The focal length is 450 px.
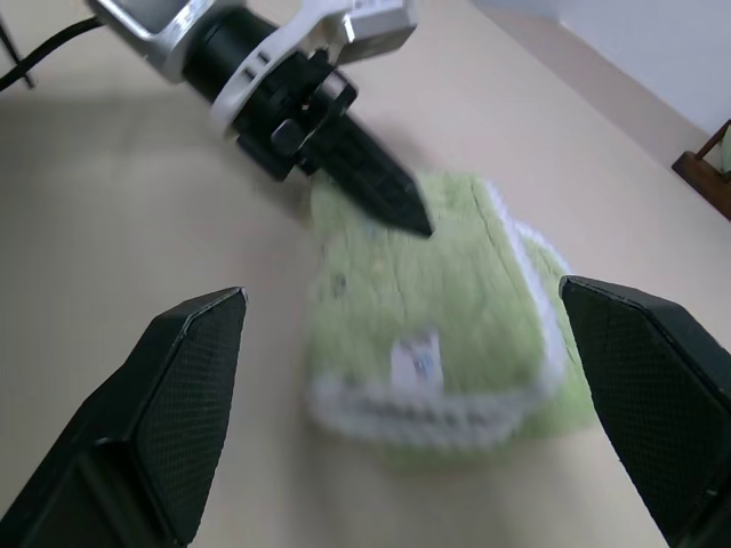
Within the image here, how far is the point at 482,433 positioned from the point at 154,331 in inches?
5.36

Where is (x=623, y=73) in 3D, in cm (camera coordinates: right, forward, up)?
(38.4, 65.0, 29.1)

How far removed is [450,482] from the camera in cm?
16.6

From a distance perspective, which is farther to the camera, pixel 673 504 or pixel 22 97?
pixel 22 97

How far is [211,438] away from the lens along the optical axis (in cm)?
7.9

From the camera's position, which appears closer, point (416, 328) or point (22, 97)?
point (416, 328)

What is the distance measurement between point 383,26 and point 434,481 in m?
0.214

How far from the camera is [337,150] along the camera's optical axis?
0.217 m

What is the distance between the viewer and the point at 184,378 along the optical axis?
0.069 m

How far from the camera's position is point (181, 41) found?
0.201m

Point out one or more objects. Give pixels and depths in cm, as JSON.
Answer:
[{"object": "towel", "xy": [446, 296], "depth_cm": 19.1}]

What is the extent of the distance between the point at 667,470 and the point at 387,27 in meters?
0.228

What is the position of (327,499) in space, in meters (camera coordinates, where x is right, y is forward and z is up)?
(-0.011, 0.156, -0.079)

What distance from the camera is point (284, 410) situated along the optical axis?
0.169 metres

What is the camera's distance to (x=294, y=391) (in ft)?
0.564

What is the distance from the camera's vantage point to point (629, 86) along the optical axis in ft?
2.032

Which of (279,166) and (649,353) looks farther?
(279,166)

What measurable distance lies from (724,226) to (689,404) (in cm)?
45.6
